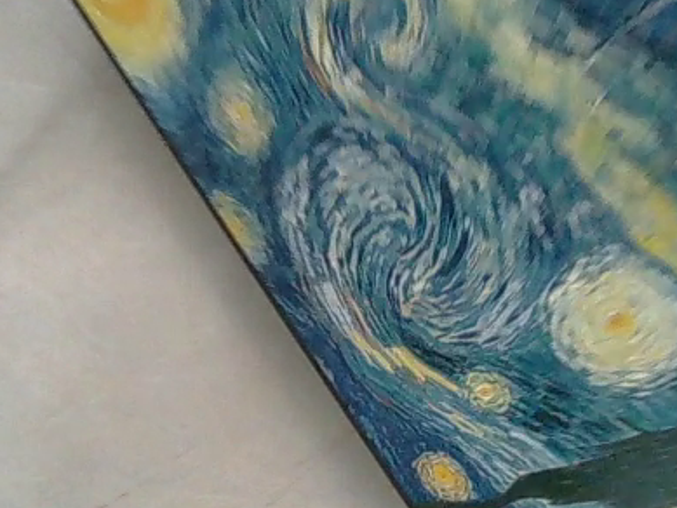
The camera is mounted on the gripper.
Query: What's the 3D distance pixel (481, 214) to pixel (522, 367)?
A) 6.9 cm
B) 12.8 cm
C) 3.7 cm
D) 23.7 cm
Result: C)
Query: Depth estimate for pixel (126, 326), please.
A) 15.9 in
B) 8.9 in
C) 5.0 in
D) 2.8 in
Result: B)
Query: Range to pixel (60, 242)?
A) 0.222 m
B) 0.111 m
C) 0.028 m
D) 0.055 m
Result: A)
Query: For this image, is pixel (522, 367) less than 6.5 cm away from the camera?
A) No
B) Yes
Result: A)
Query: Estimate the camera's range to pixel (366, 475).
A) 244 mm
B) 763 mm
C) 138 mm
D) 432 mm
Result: A)
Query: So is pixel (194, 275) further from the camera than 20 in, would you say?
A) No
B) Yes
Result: A)
